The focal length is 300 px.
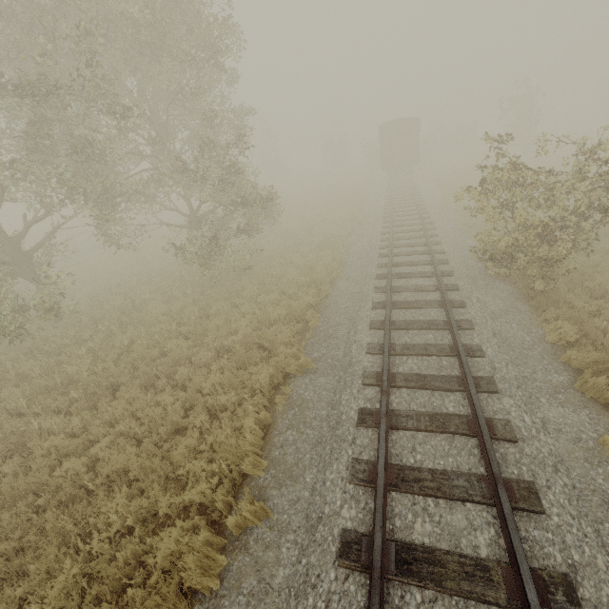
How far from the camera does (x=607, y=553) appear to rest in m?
3.56

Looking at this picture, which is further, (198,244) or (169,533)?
(198,244)

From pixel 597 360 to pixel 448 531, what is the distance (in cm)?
475

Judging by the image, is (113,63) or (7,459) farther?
(113,63)

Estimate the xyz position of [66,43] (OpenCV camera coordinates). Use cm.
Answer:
(-720, -789, 920)

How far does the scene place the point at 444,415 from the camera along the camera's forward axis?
17.5 feet

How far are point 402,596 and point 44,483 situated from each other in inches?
268

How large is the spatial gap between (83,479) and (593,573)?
8.10 m

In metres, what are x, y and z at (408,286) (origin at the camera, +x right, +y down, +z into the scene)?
(3.31, -0.56, 9.68)

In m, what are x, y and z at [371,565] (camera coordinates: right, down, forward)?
(0.80, 3.12, 3.64)

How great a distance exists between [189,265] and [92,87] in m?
6.07

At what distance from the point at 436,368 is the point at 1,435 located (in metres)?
9.95

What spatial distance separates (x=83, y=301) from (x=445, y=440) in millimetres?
15538

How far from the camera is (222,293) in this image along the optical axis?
12.5 metres

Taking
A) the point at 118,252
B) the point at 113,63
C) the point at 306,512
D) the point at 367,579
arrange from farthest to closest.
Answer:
the point at 118,252 → the point at 113,63 → the point at 306,512 → the point at 367,579

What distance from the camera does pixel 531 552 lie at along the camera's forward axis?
3.57 meters

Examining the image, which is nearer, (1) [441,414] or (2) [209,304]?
(1) [441,414]

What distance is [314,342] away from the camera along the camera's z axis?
8.38 meters

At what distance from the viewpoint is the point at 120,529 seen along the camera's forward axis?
5074 mm

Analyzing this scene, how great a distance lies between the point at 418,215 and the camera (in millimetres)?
16953

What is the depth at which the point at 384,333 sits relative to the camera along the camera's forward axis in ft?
24.4

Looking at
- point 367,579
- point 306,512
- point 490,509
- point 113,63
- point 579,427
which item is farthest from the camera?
point 113,63

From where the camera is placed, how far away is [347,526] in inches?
161
